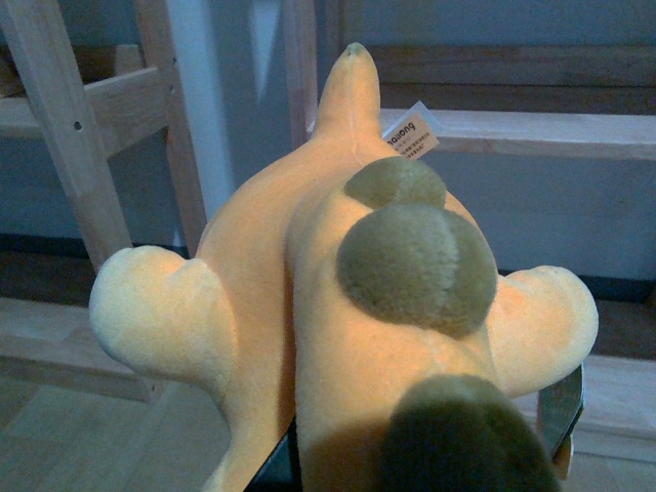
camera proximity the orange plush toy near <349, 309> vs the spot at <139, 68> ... The orange plush toy near <349, 309>.
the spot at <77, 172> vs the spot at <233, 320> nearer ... The spot at <233, 320>.
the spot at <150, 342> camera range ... 5.0 in.
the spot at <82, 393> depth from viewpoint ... 29.3 in.
